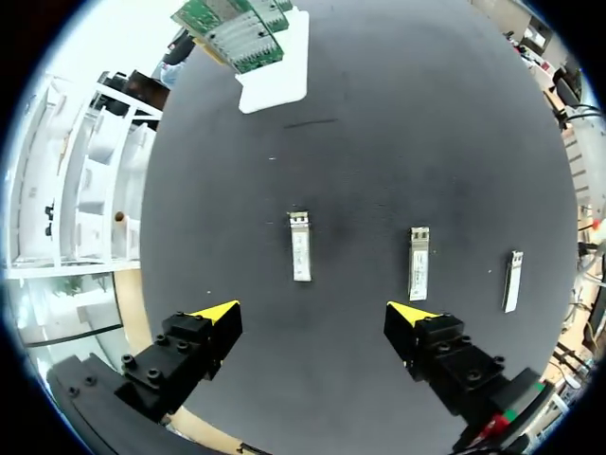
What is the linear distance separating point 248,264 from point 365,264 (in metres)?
0.108

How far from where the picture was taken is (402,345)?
0.240 feet

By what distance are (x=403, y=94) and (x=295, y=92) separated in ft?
0.362

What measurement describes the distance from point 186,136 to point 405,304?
337 millimetres

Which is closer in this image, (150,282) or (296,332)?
(296,332)

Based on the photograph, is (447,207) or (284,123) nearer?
(447,207)

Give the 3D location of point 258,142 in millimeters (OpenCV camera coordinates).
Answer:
(-56, -92, 185)

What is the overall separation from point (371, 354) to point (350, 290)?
0.211ft

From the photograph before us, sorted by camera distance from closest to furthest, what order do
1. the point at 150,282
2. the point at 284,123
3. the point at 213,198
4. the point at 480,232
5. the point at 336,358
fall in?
1. the point at 480,232
2. the point at 336,358
3. the point at 284,123
4. the point at 213,198
5. the point at 150,282

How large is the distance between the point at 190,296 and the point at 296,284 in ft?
0.486

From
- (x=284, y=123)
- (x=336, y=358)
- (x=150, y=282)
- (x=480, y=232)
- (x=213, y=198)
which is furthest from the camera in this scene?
(x=150, y=282)

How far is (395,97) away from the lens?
14.7cm

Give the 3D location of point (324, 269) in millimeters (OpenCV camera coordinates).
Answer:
(10, 31, 162)

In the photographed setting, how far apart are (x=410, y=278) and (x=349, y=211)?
72mm

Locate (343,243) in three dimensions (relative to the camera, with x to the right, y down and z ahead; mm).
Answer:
(25, 9, 159)

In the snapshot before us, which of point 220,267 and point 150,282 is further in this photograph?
point 150,282

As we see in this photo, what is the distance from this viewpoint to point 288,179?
17.4 centimetres

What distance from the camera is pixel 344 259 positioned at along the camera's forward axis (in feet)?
0.518

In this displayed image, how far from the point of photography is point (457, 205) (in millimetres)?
132

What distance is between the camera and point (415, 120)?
0.142 metres

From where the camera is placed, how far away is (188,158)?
8.54 inches

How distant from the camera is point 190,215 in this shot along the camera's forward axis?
0.687ft

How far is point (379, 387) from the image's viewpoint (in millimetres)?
141
